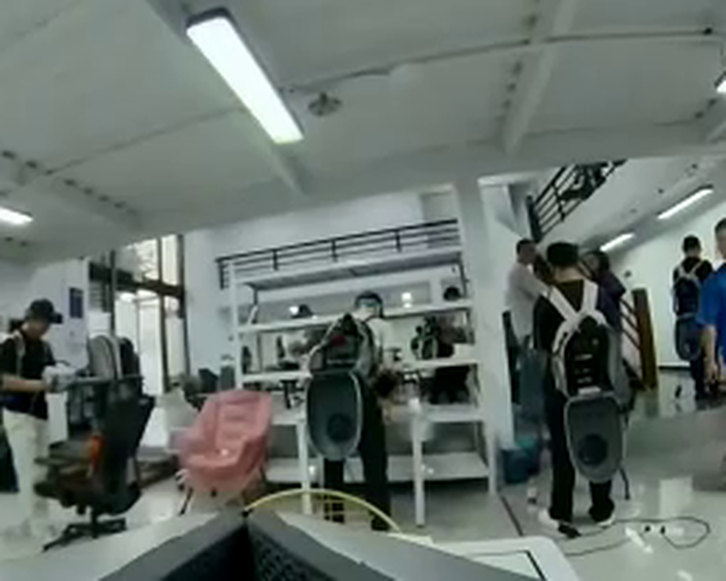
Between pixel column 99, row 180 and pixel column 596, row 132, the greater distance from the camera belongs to pixel column 596, row 132.
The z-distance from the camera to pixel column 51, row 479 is 1.8 metres.
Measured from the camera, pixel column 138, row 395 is 2.0 metres away.
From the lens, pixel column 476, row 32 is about 2.3 metres away.
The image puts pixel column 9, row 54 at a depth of 1.6 metres.
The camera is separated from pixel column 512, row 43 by 2.4 metres.
